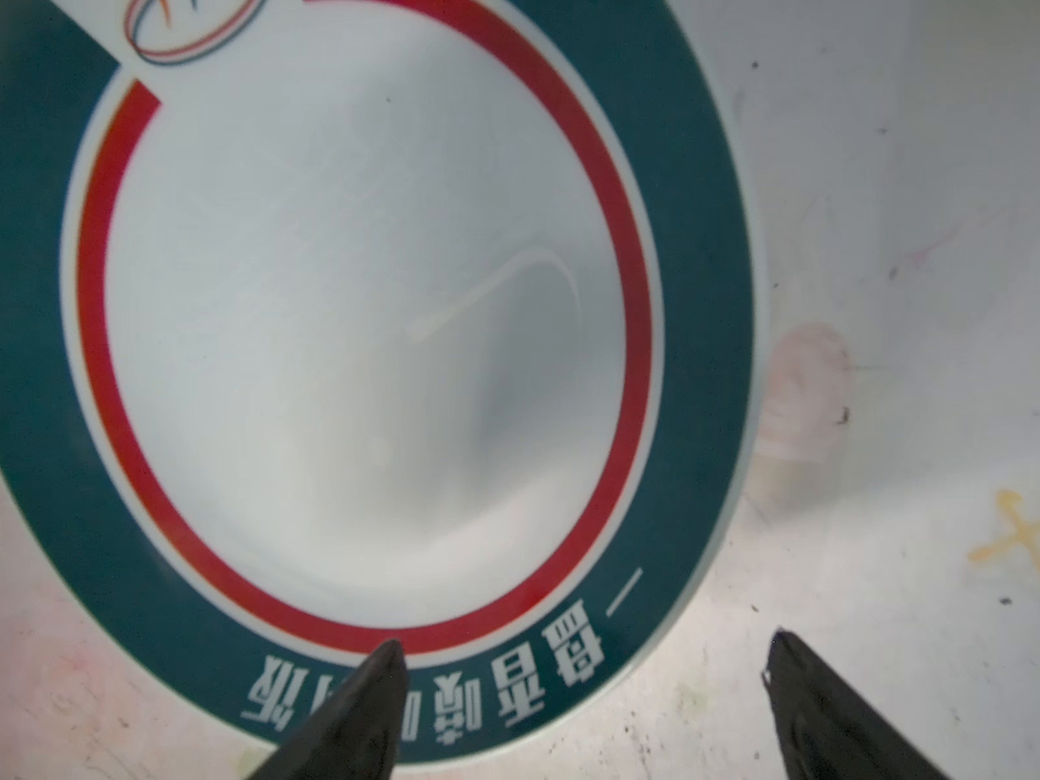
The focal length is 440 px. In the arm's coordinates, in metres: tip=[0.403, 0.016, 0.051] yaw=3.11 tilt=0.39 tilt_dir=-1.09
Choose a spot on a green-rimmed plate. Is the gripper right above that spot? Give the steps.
Green-rimmed plate: pixel (353, 324)
Where the gripper would land: (584, 637)
Error right in the picture ≈ -0.069 m
Error up in the picture ≈ 0.068 m
Picture right, in the arm's axes = (cos(yaw), sin(yaw)) = (cos(3.11), sin(3.11)) = (-1.000, 0.032)
Picture up, in the arm's axes = (-sin(yaw), cos(yaw)) = (-0.032, -1.000)
Move = error right · picture right + error up · picture up = -0.069 · (-1.000, 0.032) + 0.068 · (-0.032, -1.000) = (0.067, -0.070) m
New position = tip + move = (0.403, 0.016) + (0.067, -0.070) = (0.470, -0.054) m
Distance to move = √(0.067² + (-0.070)²) = 0.097 m
Lined up (within 0.02 m)? 0.097 ≥ 0.02, so no
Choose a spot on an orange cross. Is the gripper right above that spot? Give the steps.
Orange cross: pixel (1026, 537)
Where the gripper would land: (584, 637)
Error right in the picture ≈ 0.107 m
Error up in the picture ≈ 0.018 m
Picture right, in the arm's axes = (cos(yaw), sin(yaw)) = (cos(3.11), sin(3.11)) = (-1.000, 0.032)
Picture up, in the arm's axes = (-sin(yaw), cos(yaw)) = (-0.032, -1.000)
Move = error right · picture right + error up · picture up = 0.107 · (-1.000, 0.032) + 0.018 · (-0.032, -1.000) = (-0.108, -0.015) m
New position = tip + move = (0.403, 0.016) + (-0.108, -0.015) = (0.295, 0.001) m
Distance to move = √((-0.108)² + (-0.015)²) = 0.109 m
Lined up (within 0.02 m)? 0.109 ≥ 0.02, so no
